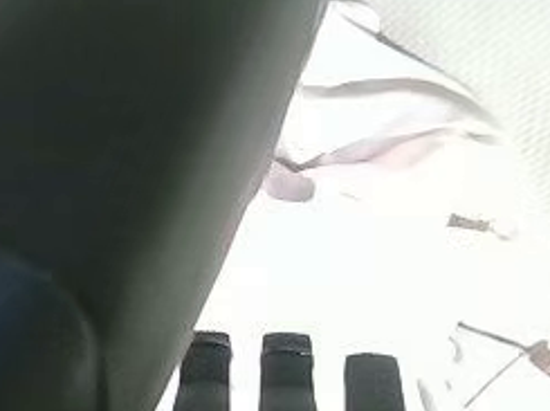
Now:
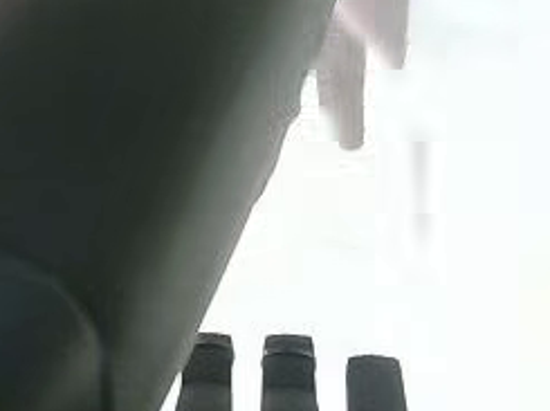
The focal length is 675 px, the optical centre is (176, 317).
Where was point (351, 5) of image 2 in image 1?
hidden
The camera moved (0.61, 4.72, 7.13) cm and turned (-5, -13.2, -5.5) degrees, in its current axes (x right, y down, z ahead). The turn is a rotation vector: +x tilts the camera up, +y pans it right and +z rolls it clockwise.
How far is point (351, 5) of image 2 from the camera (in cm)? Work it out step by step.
Match in image 1: hidden, so can't triangulate
Depth: about 24.8 cm
